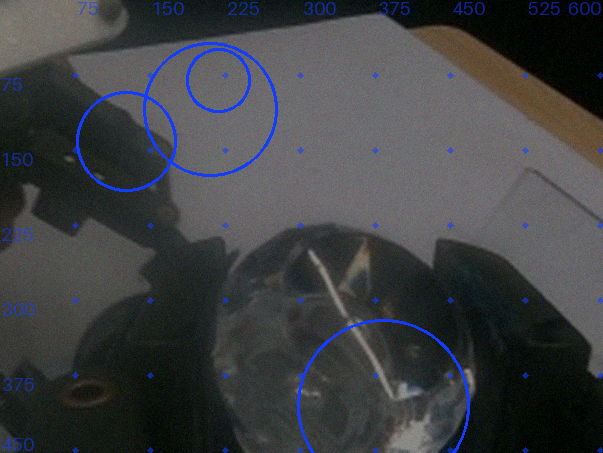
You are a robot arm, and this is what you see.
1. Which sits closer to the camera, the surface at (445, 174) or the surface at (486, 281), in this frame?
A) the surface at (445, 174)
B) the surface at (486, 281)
B) the surface at (486, 281)
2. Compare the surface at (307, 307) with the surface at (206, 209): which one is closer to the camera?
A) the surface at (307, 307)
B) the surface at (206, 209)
A) the surface at (307, 307)
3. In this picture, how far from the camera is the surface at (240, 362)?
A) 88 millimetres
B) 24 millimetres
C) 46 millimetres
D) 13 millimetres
A) 88 millimetres
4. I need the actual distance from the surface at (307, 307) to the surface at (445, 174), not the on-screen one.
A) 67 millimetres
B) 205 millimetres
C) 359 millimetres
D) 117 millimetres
C) 359 millimetres
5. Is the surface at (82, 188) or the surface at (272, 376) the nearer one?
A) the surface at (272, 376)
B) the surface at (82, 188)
A) the surface at (272, 376)
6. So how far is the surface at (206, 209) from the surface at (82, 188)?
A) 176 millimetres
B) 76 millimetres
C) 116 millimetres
A) 176 millimetres
